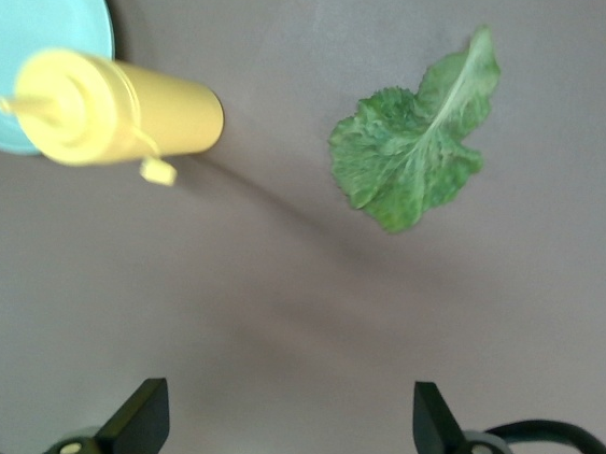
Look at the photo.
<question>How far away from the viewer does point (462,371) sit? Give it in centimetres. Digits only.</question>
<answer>40.1</answer>
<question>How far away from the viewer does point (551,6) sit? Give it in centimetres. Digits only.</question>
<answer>32.1</answer>
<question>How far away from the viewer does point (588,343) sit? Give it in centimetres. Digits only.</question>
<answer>37.3</answer>
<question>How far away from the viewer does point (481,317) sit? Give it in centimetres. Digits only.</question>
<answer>38.6</answer>
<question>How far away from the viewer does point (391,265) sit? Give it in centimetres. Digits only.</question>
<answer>39.1</answer>
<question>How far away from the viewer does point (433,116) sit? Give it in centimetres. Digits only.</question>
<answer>34.5</answer>
